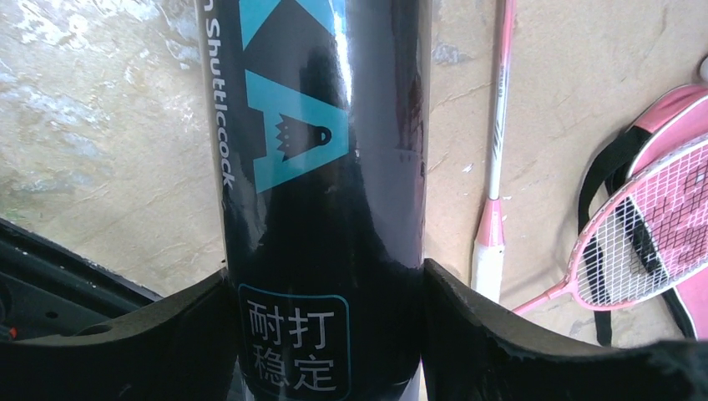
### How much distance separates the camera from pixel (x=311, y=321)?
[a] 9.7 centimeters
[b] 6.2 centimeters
[a] 9.7 centimeters

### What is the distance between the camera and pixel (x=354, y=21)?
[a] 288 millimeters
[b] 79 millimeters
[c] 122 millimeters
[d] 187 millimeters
[b] 79 millimeters

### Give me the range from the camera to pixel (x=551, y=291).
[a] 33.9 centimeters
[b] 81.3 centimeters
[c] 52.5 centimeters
[a] 33.9 centimeters

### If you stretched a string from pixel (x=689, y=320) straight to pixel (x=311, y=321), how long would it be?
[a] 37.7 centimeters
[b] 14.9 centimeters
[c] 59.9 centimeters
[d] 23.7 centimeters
[c] 59.9 centimeters

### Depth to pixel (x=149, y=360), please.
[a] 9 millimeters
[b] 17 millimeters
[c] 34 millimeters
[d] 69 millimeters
[d] 69 millimeters

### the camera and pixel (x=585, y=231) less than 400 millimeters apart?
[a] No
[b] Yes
[b] Yes

